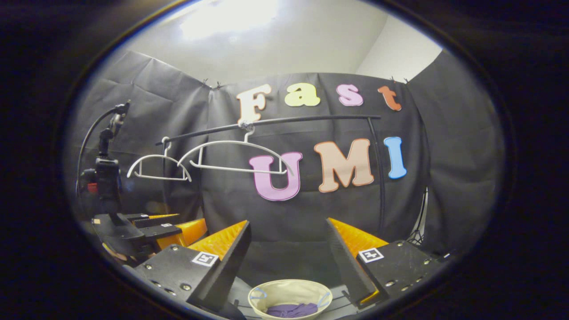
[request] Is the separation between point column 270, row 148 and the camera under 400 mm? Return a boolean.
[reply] False
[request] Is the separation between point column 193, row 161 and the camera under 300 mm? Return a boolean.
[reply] False
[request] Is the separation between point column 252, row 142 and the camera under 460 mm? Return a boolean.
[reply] False
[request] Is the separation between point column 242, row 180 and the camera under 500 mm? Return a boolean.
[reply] False
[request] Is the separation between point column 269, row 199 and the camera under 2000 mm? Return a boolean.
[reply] True
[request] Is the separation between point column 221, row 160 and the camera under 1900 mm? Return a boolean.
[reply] True
